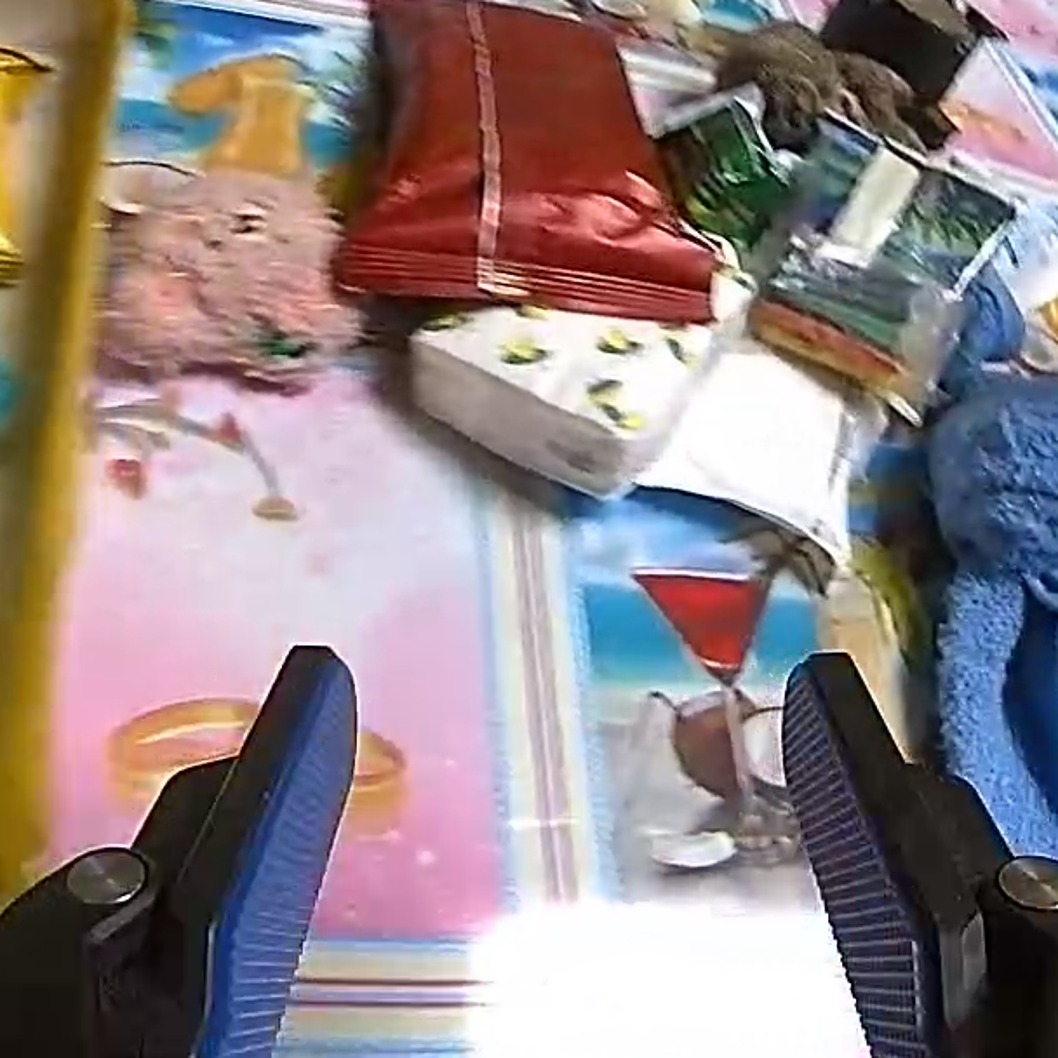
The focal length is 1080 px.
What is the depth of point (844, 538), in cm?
25.0
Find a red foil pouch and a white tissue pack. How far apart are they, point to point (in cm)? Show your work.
Red foil pouch: pixel (526, 173), depth ≈ 23.9 cm
White tissue pack: pixel (559, 390), depth ≈ 22.0 cm
Gap in the image plane ≈ 5.1 cm
Depth gap = 23.9 − 22.0 = 1.9 cm
Straight-line distance = √(gap in the image plane² + depth gap²) = √(5.1² + 1.9²) = 5.4 cm
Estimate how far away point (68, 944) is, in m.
0.07
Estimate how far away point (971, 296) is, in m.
0.29
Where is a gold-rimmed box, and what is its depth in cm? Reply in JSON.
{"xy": [73, 192], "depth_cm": 19.8}
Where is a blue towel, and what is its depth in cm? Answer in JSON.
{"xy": [1048, 573], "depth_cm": 23.3}
